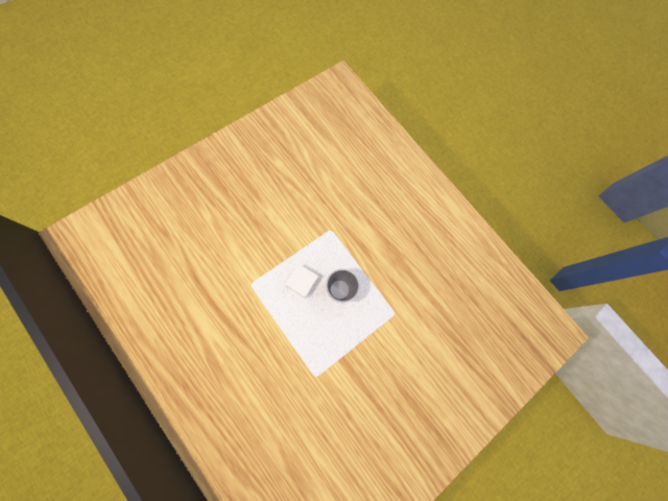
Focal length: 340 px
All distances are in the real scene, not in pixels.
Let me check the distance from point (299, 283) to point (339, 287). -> ~0.125 meters
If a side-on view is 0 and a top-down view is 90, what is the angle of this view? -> ~74°
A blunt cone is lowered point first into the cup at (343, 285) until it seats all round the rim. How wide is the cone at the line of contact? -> ~0.086 meters
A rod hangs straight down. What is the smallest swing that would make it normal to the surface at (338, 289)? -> ~1°
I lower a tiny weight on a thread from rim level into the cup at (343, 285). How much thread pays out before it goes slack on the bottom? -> ~0.075 meters
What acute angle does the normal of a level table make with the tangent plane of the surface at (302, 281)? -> ~90°
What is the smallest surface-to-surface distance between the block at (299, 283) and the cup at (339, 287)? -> ~0.031 meters
